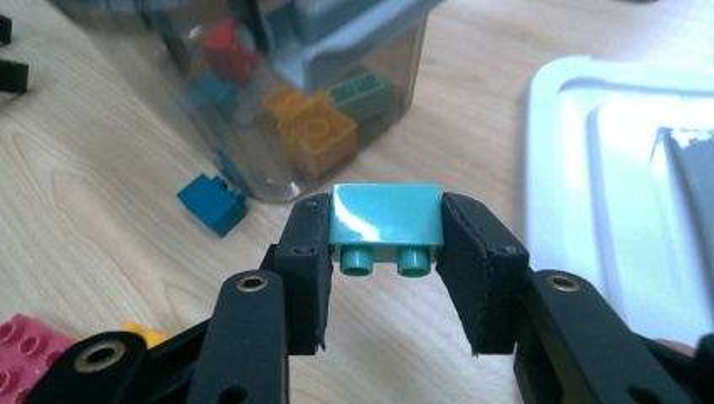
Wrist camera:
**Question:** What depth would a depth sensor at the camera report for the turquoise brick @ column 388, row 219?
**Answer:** 0.090 metres

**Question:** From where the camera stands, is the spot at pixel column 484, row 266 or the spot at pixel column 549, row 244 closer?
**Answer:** the spot at pixel column 484, row 266

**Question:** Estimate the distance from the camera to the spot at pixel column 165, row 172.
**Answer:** 0.227 metres

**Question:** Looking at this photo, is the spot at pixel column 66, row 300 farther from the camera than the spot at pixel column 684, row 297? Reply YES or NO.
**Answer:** YES

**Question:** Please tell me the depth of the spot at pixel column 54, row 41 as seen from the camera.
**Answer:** 0.320 metres

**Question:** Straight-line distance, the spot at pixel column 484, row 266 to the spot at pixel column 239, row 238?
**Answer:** 0.154 metres

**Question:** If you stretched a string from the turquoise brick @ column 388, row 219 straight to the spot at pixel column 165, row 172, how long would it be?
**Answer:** 0.188 metres

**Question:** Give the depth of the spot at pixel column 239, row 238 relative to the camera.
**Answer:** 0.198 metres

